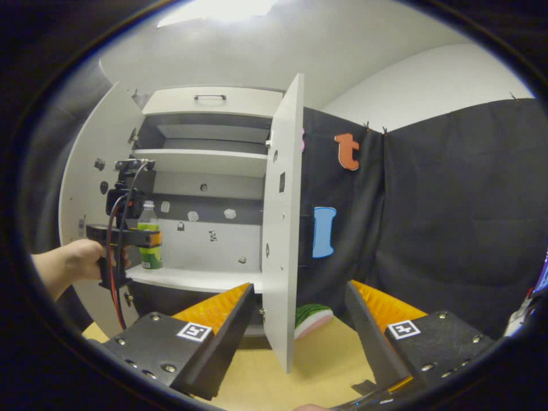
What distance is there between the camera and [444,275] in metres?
0.55

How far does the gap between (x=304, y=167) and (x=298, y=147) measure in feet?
2.23

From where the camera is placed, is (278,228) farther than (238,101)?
No

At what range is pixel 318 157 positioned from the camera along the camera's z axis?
0.96m

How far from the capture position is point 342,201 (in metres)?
0.99

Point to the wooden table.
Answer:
(320, 365)

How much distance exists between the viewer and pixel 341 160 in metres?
1.00

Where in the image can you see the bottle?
(149, 220)

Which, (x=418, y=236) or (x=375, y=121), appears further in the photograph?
(x=375, y=121)

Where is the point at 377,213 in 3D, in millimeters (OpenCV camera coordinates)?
(663, 55, 1042)

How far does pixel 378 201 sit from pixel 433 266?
59.6 centimetres

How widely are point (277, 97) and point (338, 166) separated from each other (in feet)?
2.00

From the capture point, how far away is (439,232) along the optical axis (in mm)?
643

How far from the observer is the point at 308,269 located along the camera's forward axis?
94.7 cm

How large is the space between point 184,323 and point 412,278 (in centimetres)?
114.5

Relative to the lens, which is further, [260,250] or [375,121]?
[375,121]

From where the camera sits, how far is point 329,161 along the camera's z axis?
38.65 inches

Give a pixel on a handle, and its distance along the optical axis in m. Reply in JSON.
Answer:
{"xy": [210, 98], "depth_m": 0.490}

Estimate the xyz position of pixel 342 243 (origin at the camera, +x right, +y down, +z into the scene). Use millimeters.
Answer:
(400, 254, 992)

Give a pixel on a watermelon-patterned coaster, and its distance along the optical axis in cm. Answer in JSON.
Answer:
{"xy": [314, 317], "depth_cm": 70.5}

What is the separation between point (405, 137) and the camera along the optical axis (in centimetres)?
90.4
